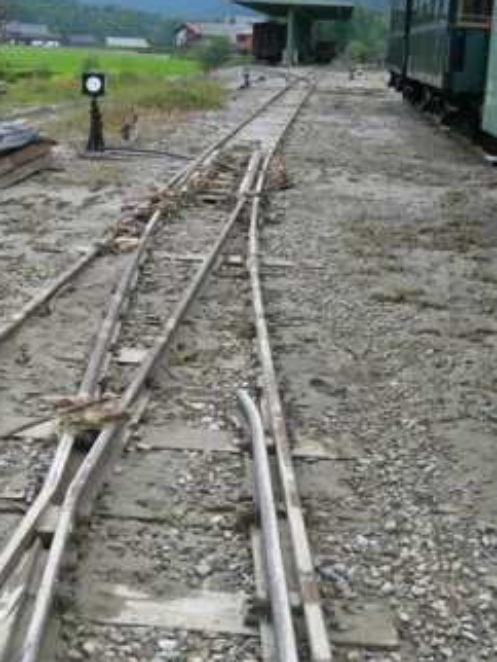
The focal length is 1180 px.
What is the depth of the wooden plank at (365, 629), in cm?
383.8
